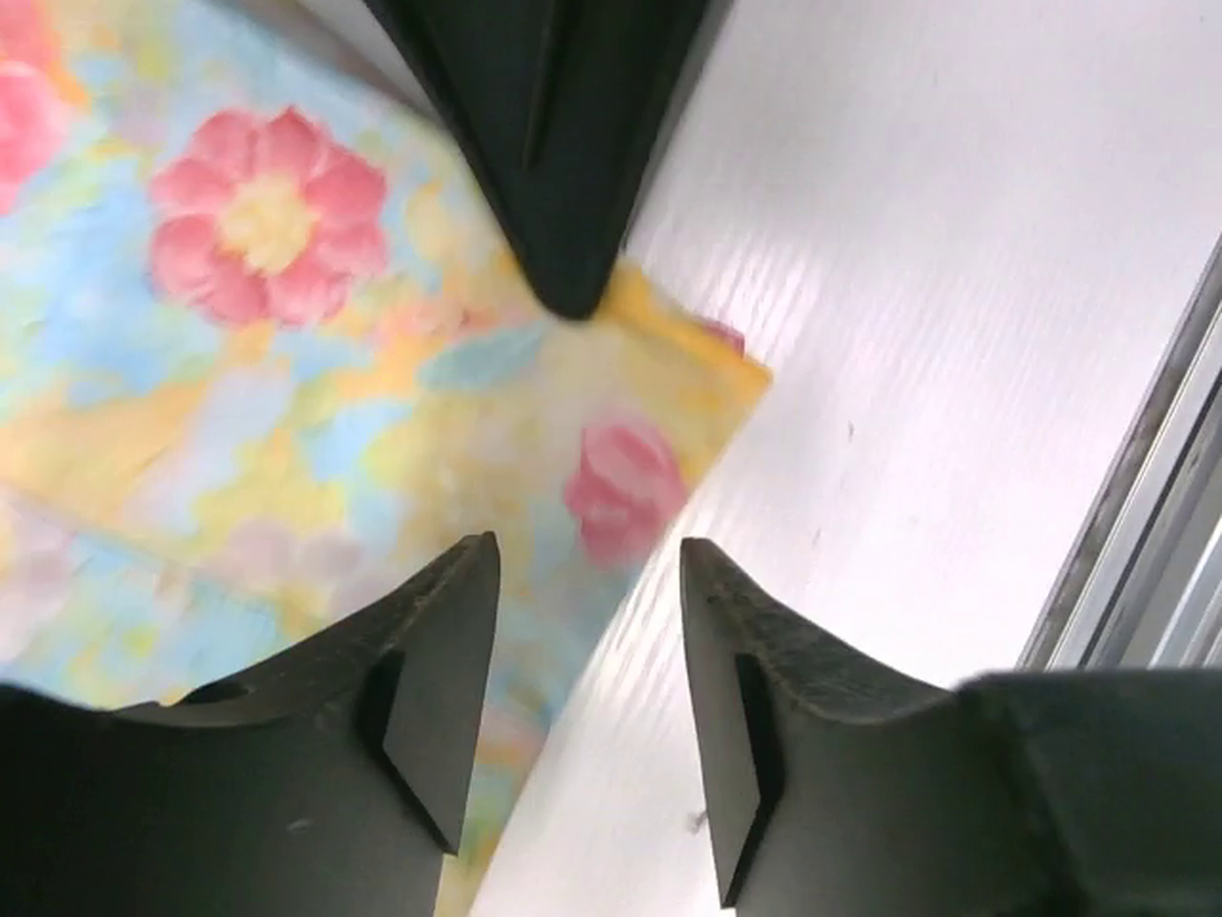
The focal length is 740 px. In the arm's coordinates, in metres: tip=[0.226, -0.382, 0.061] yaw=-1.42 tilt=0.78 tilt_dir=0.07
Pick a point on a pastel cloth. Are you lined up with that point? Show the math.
Pastel cloth: at (287, 371)
Spot straight below the gripper: (567, 525)
Error right in the image: about -0.065 m
Error up in the image: about 0.038 m
Image right, in the arm's axes = (cos(yaw), sin(yaw)) = (cos(-1.42), sin(-1.42)) = (0.150, -0.989)
Image up, in the arm's axes = (-sin(yaw), cos(yaw)) = (0.989, 0.150)
Move = error right * image right + error up * image up = -0.065 * (0.150, -0.989) + 0.038 * (0.989, 0.150) = (0.028, 0.070) m
Target = tip + move = (0.226, -0.382) + (0.028, 0.070) = (0.254, -0.312) m
Length of the move = sqrt(0.028^2 + 0.070^2) = 0.075 m
Lined up (within 0.02 m)? 0.075 >= 0.02, so no
